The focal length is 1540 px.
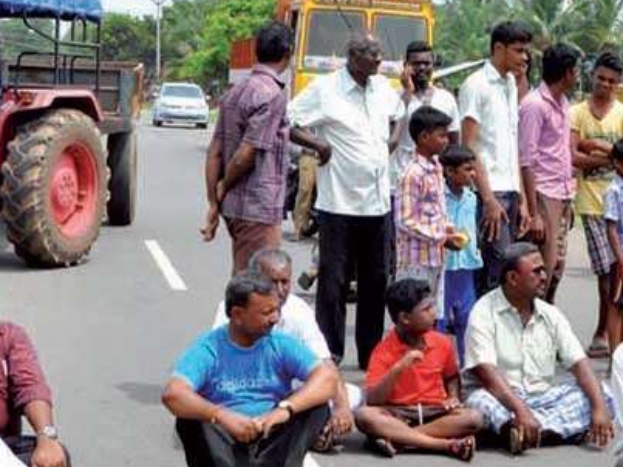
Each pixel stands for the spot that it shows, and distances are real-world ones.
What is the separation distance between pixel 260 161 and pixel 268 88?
39 cm

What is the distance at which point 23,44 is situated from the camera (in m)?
16.5

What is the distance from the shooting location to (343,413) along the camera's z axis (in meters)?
6.76

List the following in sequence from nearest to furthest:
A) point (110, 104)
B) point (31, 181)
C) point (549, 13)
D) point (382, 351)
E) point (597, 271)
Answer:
point (382, 351) → point (597, 271) → point (31, 181) → point (110, 104) → point (549, 13)

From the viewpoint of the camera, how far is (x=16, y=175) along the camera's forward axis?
41.6ft

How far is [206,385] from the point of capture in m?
6.21

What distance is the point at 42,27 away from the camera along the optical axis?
14922mm

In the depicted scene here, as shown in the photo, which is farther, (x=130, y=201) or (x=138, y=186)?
(x=138, y=186)

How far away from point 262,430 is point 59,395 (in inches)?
99.6

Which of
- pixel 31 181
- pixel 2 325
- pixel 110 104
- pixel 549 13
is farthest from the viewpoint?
pixel 549 13

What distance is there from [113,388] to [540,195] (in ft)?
8.81

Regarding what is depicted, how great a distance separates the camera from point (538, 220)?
29.0 feet

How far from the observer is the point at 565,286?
13.3m

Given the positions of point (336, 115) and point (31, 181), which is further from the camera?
point (31, 181)

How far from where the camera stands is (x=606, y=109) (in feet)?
31.9

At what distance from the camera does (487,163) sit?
876 centimetres

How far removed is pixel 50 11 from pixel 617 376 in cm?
883

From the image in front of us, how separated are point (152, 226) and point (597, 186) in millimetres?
8495

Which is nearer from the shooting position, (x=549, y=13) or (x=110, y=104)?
(x=110, y=104)

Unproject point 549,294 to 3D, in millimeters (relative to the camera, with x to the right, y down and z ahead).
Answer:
(1447, 371, 9392)

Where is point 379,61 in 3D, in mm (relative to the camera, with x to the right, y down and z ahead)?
(365, -926, 8285)

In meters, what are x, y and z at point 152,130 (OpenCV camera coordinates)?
(-4.52, -2.92, 43.81)

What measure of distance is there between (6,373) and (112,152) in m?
10.8
